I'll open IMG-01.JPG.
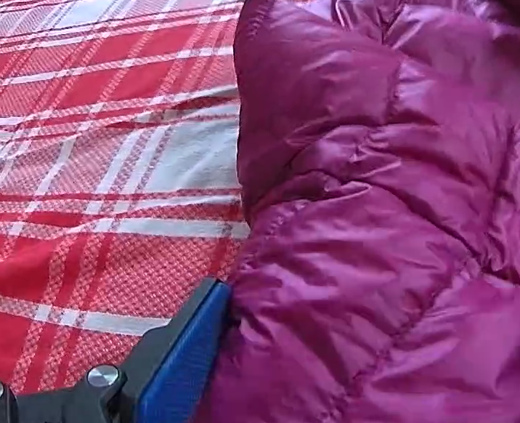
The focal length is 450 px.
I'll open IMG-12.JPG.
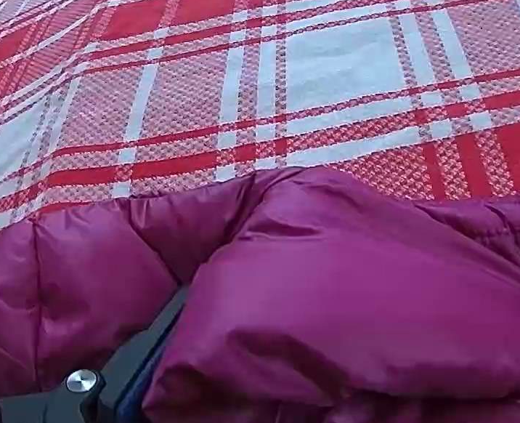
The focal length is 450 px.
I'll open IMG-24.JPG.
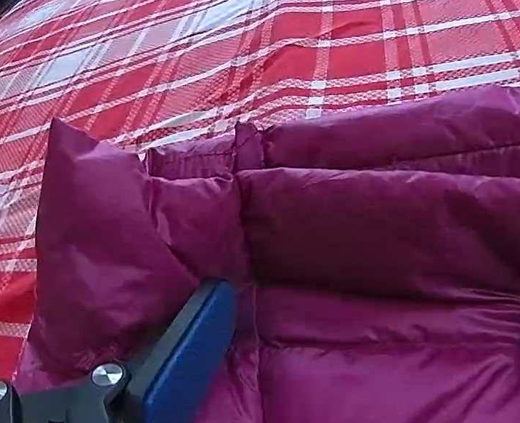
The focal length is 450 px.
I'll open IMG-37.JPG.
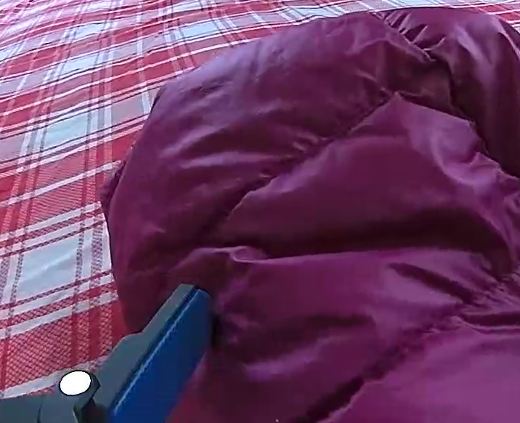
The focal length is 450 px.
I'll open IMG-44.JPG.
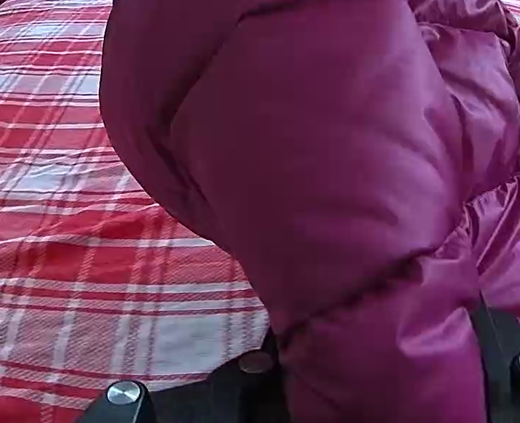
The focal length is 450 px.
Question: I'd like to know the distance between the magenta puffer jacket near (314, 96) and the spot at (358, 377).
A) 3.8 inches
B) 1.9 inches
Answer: B

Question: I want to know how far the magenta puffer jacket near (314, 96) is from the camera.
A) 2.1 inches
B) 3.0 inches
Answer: B

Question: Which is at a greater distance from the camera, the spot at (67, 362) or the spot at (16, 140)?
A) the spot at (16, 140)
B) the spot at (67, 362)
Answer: A

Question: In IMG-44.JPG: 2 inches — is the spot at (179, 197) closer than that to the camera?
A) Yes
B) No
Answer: B

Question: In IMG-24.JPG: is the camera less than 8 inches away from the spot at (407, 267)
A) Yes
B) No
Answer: A

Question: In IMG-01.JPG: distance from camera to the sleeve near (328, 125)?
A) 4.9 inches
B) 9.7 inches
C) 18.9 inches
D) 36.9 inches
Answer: A

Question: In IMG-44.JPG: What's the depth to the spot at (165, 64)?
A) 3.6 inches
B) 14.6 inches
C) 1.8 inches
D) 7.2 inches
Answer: A

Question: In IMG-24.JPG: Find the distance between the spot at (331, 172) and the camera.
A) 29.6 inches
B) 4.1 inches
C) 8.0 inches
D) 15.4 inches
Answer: B

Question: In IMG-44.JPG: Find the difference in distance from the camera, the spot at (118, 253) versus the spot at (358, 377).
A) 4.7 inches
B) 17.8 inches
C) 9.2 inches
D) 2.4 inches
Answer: C

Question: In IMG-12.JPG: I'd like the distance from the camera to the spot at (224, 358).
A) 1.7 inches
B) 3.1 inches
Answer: B

